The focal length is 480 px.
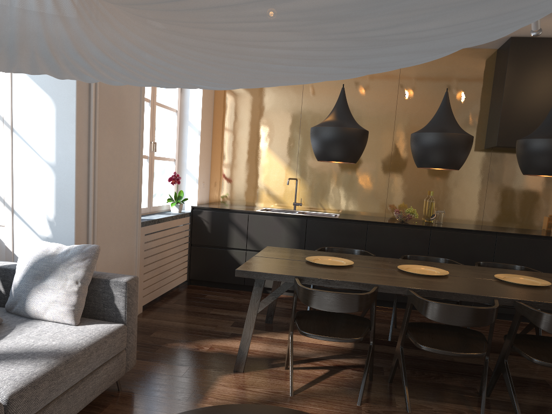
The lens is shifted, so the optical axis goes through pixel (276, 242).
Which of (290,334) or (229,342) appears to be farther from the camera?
(229,342)

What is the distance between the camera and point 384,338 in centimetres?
400

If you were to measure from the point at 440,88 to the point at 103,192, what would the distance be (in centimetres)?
382

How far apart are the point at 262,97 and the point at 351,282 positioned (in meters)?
3.37

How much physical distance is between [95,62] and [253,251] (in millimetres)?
4440

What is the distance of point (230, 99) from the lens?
5.67 m

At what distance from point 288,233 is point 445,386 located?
239cm

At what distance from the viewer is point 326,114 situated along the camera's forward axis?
18.1ft

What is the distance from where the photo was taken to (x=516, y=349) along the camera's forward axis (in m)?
2.77

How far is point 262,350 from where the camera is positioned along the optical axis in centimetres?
354

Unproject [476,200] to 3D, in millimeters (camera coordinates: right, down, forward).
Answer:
(2250, -472, 5355)

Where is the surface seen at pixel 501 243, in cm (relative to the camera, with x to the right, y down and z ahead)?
(222, 1, 470)

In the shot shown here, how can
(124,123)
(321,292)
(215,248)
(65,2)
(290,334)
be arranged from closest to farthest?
(65,2) → (321,292) → (290,334) → (124,123) → (215,248)

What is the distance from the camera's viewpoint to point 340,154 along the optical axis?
10.6ft

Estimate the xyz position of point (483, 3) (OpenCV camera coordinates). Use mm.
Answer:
(198, -229, 456)

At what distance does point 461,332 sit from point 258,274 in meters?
1.32

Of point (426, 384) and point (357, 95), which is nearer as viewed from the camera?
point (426, 384)

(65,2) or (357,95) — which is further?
(357,95)

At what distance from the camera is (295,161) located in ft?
18.5

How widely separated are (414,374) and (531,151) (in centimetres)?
166

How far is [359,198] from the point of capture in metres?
5.57

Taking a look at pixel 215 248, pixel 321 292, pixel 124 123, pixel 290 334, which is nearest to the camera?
pixel 321 292

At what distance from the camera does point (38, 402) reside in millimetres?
1948
